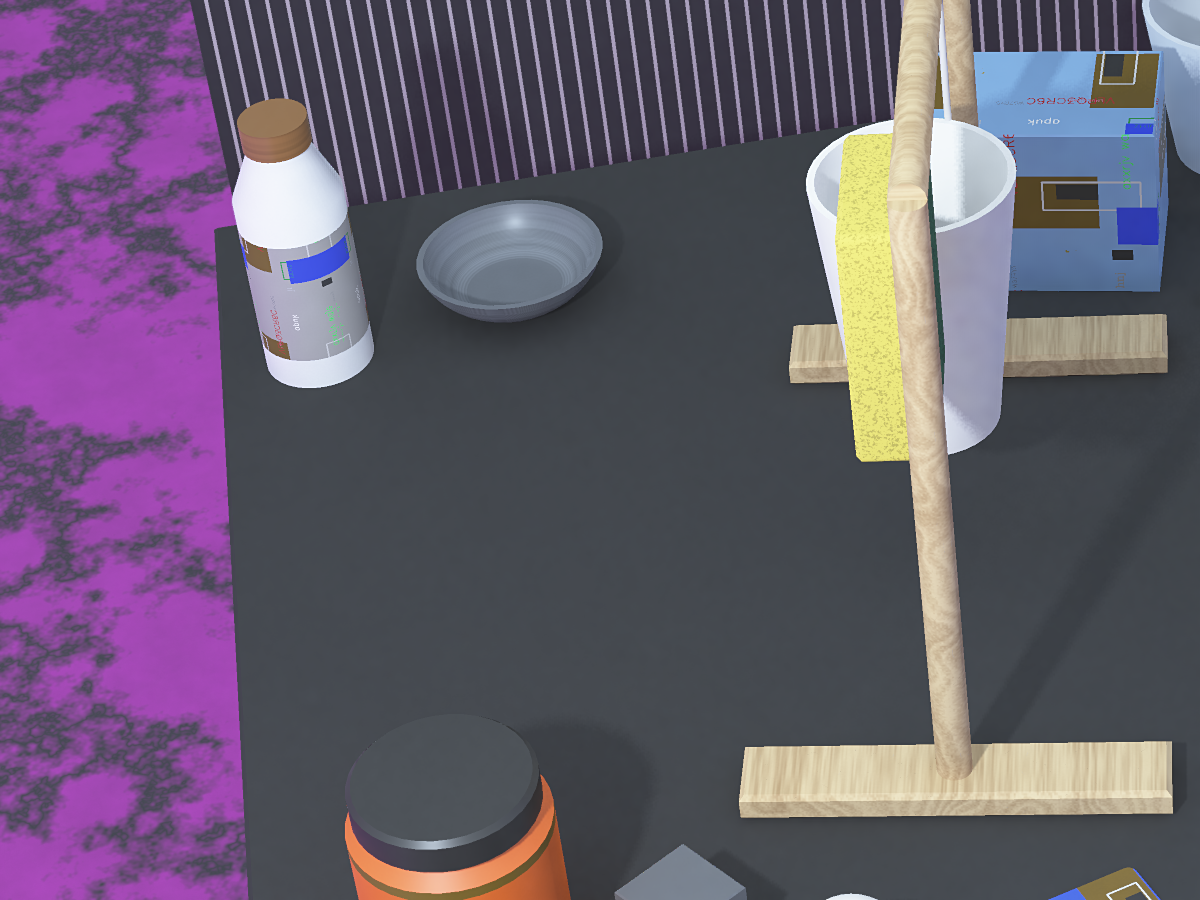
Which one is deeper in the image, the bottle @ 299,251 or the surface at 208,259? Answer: The surface at 208,259.
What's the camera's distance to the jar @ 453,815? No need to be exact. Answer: Approximately 1.3 m.
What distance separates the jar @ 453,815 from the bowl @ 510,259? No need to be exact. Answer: Approximately 0.5 m.
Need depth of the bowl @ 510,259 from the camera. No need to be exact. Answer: Approximately 1.7 m.
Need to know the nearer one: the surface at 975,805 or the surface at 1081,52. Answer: The surface at 975,805.
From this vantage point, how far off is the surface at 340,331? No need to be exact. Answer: Approximately 1.7 m.
